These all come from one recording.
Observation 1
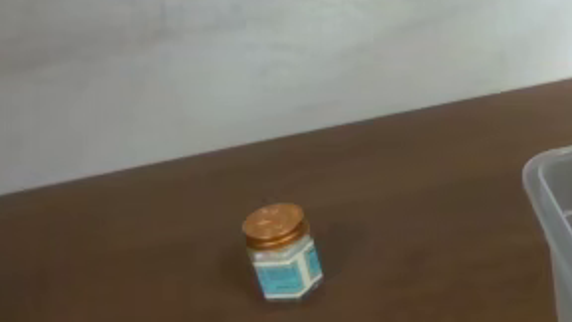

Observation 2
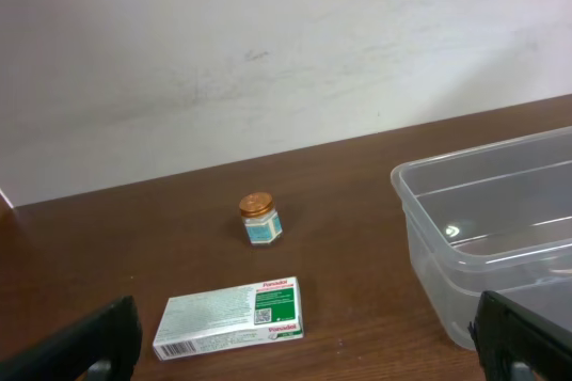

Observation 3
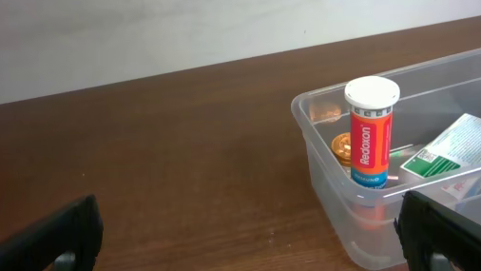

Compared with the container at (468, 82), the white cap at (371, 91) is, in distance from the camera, closer.
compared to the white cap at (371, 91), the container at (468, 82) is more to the right in this shot.
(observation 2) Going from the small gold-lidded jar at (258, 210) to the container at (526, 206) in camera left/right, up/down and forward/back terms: 26.0 centimetres right, 0.8 centimetres up and 6.6 centimetres back.
